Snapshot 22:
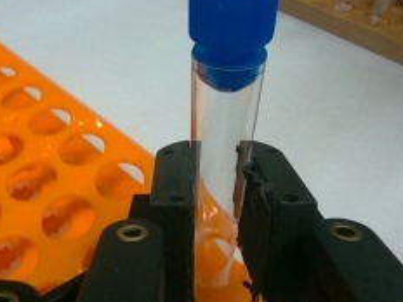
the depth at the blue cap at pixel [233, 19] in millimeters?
56 millimeters.
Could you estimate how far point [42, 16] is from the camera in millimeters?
307 millimeters.
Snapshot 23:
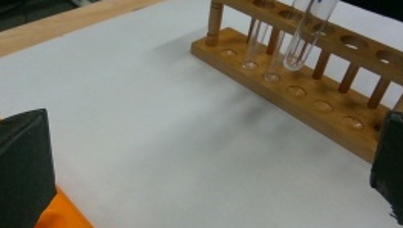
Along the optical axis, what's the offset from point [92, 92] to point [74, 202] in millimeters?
-93 millimeters.
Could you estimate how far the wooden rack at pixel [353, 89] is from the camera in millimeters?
372 millimeters.
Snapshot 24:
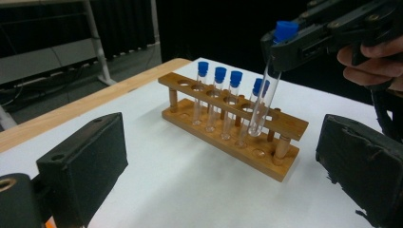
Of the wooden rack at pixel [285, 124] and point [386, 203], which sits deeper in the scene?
The wooden rack at pixel [285, 124].
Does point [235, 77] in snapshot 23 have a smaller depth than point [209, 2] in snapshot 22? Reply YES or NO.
NO.
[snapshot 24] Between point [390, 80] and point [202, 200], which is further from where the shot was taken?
Point [202, 200].
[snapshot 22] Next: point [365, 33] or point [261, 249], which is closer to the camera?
Point [261, 249].
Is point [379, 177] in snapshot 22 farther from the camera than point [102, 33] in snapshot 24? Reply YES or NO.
NO.
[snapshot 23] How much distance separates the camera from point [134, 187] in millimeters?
254 millimeters.
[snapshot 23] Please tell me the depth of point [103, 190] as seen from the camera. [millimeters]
249 millimeters.
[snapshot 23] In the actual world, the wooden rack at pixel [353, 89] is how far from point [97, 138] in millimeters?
274 millimeters.
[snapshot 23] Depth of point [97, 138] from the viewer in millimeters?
288 millimeters.
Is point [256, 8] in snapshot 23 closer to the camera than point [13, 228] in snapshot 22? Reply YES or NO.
NO.
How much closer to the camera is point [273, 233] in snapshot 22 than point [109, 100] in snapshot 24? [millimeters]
415 millimeters.
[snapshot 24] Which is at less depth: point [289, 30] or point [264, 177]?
Point [289, 30].
